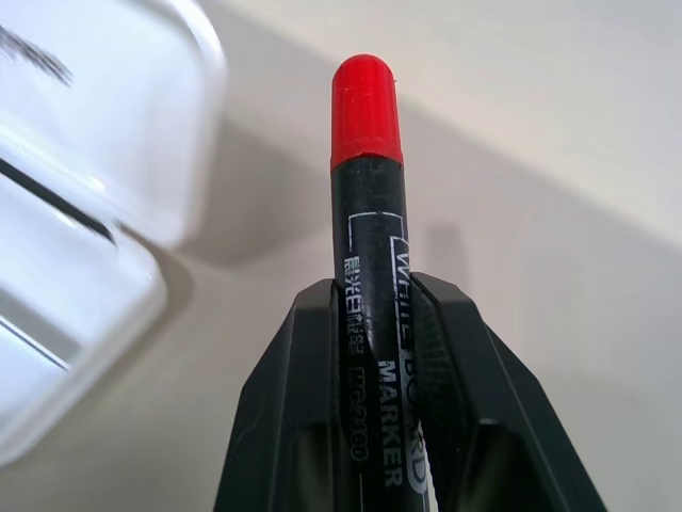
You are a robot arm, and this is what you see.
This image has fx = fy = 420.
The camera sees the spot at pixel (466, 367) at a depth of 0.062 m.
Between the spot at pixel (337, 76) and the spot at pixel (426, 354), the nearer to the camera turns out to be the spot at pixel (426, 354).
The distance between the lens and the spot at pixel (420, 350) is 0.080 m.
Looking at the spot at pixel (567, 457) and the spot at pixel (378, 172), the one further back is the spot at pixel (378, 172).
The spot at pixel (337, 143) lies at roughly 0.102 m from the camera.
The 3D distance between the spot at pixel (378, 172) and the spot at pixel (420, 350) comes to 0.041 m.
